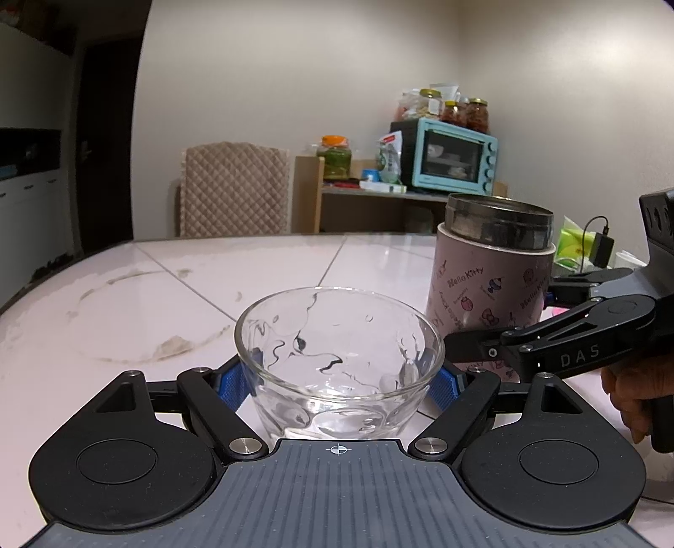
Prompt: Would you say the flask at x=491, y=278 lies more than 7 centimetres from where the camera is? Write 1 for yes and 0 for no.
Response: 1

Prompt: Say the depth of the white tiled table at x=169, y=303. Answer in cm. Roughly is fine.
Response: I'd say 31 centimetres.

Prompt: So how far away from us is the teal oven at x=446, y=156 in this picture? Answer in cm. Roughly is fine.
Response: Its depth is about 121 centimetres.

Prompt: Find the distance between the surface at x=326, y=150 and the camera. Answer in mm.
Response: About 1184 millimetres from the camera.

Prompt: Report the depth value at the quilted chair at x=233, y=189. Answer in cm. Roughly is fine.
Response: Estimated at 111 centimetres.

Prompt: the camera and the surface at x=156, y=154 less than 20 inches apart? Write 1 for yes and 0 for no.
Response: 0

